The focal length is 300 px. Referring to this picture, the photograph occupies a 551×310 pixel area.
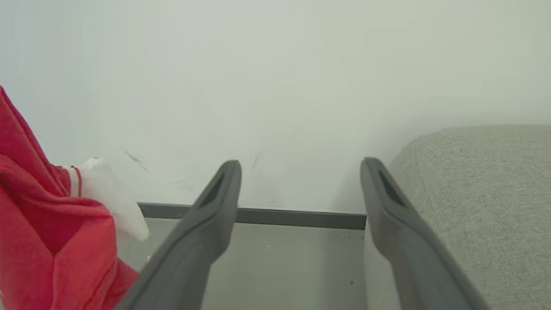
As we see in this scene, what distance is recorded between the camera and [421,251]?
66 millimetres

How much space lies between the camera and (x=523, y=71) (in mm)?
383

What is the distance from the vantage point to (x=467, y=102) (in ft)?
1.392

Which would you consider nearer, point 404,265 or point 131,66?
point 404,265

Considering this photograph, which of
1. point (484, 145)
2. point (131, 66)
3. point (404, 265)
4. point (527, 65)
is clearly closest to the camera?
point (404, 265)

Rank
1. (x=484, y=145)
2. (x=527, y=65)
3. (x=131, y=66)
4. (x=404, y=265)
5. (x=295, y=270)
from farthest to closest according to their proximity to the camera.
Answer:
(x=295, y=270) > (x=131, y=66) > (x=527, y=65) > (x=484, y=145) > (x=404, y=265)

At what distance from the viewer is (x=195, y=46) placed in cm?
44.9

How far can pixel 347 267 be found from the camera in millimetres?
576

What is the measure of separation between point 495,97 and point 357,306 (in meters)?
0.394

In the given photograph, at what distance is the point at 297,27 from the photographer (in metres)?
0.405

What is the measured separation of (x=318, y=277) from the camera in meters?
0.565

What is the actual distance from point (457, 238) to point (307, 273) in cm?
39.2

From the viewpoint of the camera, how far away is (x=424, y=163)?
307 mm

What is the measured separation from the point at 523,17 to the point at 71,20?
0.615 meters

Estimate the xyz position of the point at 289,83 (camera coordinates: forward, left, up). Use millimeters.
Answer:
(458, -23, 108)

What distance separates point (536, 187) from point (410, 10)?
24.9cm

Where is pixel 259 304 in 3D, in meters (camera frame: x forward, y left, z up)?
(0.534, 0.027, -0.265)

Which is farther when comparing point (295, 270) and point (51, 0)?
point (295, 270)

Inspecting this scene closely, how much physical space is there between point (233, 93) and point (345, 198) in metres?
0.293

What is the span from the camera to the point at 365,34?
0.395 metres

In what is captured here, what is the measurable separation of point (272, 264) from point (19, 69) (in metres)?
0.577

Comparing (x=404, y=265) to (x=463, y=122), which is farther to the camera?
(x=463, y=122)

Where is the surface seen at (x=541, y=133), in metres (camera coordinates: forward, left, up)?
(0.306, -0.281, 0.023)
